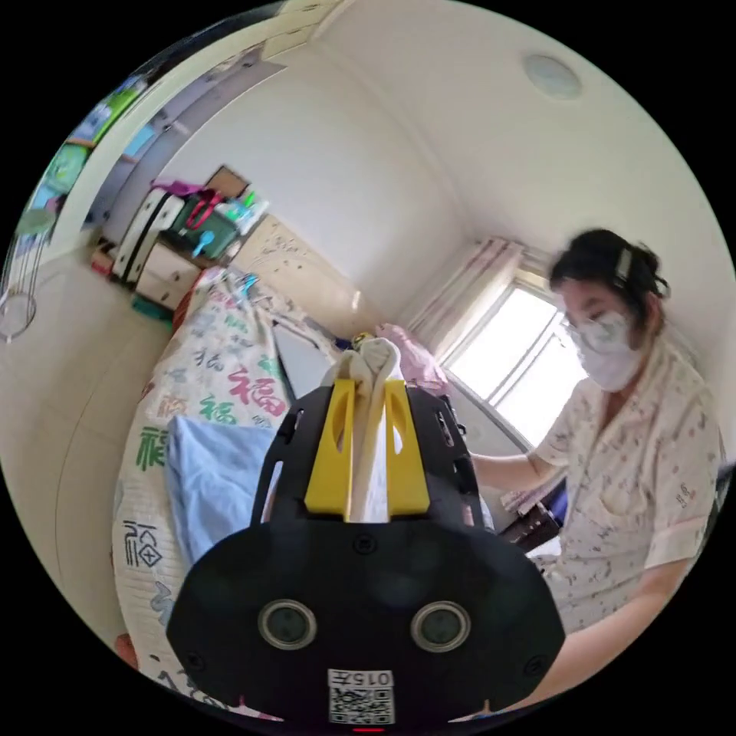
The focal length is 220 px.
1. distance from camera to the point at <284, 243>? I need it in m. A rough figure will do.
Roughly 2.5 m
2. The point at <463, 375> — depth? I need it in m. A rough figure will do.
Roughly 3.6 m
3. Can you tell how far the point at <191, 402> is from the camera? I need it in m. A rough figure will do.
Roughly 0.6 m
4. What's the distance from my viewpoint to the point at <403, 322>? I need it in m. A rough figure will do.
Roughly 4.1 m
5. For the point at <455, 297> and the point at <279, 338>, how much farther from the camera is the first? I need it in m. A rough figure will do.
Roughly 1.8 m
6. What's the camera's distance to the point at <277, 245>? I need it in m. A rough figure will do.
Roughly 2.4 m
